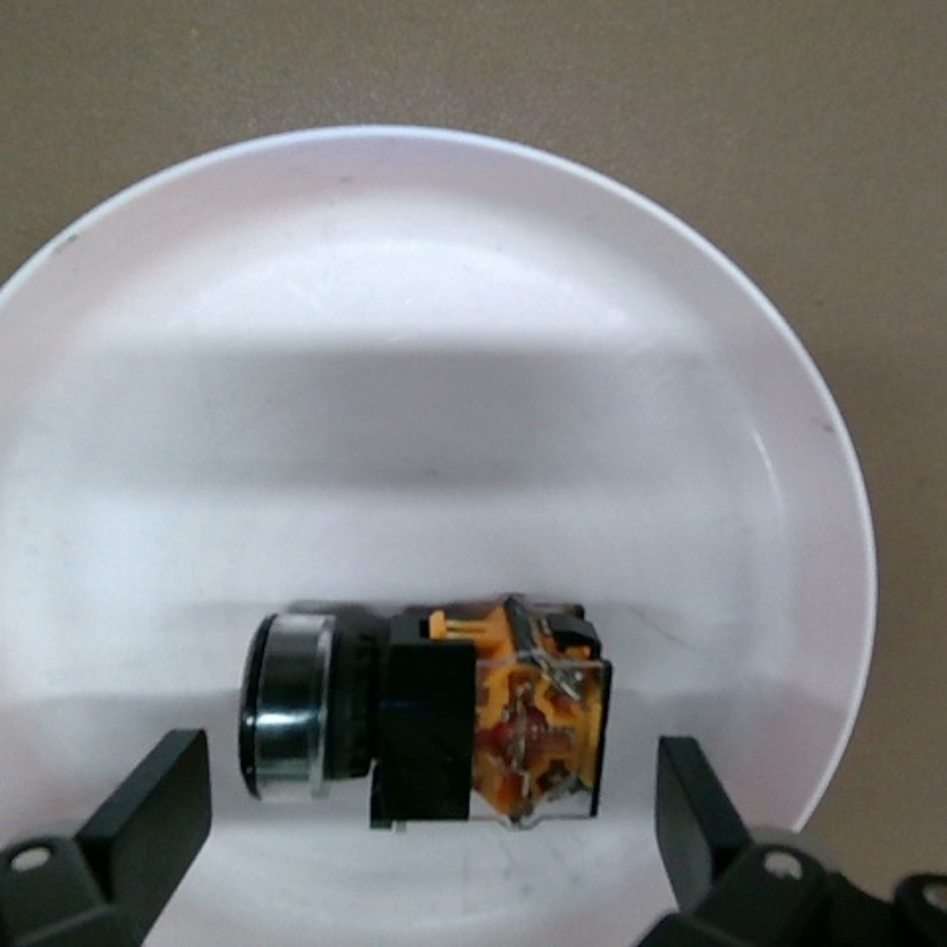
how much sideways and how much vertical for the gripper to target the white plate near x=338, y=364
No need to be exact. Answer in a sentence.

Shift it 19 millimeters left and 83 millimeters up.

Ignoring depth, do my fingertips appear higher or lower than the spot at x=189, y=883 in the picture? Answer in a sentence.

In the picture, the fingertips appear higher than the spot at x=189, y=883.

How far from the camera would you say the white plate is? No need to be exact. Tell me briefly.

Depth: 149 millimeters.

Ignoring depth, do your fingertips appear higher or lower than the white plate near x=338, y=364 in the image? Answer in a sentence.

The fingertips are lower in the image.

